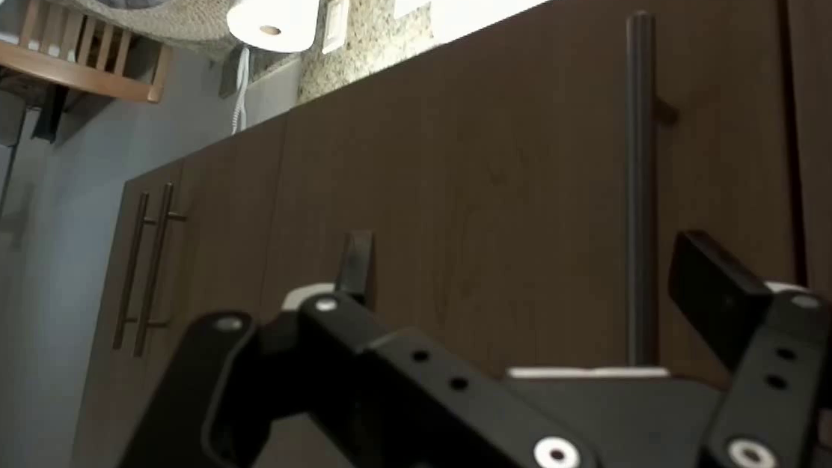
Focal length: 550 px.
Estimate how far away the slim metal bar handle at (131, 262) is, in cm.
71.3
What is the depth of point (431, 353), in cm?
9.3
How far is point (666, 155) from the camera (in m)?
0.249
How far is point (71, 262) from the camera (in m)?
2.615
